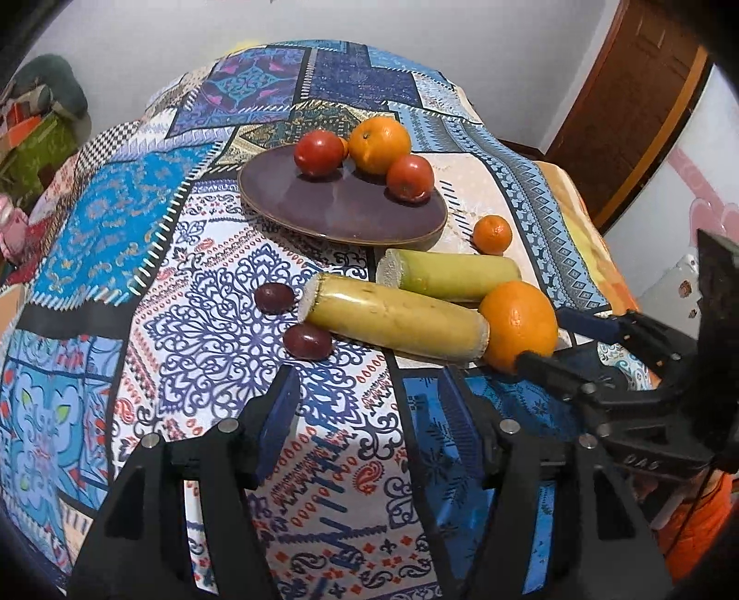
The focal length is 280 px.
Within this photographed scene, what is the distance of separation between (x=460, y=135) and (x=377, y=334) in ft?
1.322

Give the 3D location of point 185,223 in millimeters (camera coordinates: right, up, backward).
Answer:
(-157, 63, -198)

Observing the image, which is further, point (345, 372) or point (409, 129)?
point (409, 129)

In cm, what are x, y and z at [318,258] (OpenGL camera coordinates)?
(-3.7, 2.8, -19.9)

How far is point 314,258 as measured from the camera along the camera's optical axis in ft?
0.650

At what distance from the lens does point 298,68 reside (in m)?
0.371

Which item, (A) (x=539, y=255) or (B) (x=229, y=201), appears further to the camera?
(A) (x=539, y=255)

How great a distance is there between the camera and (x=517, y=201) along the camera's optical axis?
11.08 inches

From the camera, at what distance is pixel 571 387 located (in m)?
0.110

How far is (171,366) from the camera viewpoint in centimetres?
12.1

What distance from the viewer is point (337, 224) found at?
21.9 cm

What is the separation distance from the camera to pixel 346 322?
15.0cm

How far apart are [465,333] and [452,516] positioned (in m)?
0.102

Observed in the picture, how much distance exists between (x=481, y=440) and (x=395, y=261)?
0.433ft

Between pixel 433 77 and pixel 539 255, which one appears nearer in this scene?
pixel 539 255

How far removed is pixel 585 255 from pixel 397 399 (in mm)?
296

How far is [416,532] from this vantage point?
96 millimetres

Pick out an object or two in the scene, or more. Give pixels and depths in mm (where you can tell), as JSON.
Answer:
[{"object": "cloth-covered bed", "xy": [93, 222]}, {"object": "dark purple plate", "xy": [337, 210], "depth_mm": 234}, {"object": "large orange", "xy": [520, 319], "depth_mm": 152}, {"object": "wooden door", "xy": [638, 93]}, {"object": "small mandarin", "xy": [493, 234], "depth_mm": 230}]
